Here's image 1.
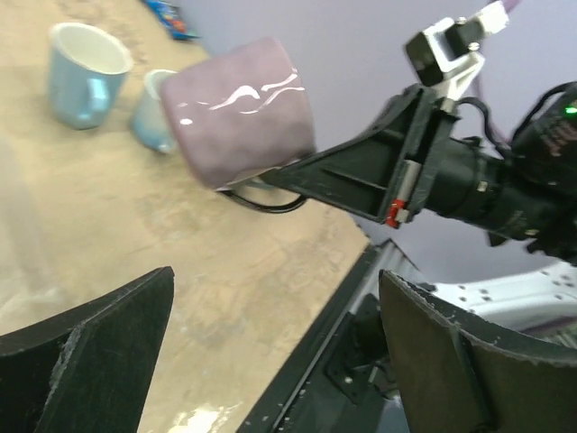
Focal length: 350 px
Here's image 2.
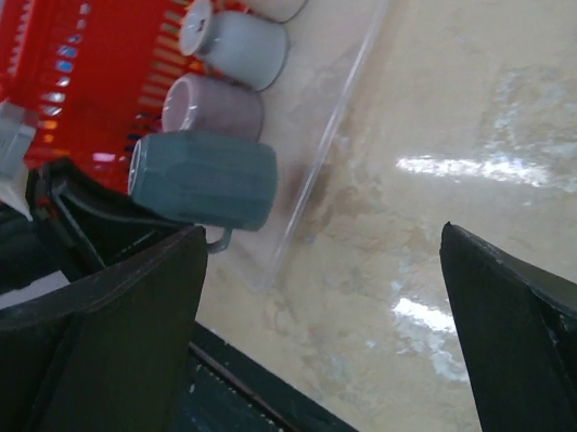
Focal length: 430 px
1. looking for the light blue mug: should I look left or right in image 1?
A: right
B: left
B: left
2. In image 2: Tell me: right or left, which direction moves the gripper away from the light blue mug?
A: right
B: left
A: right
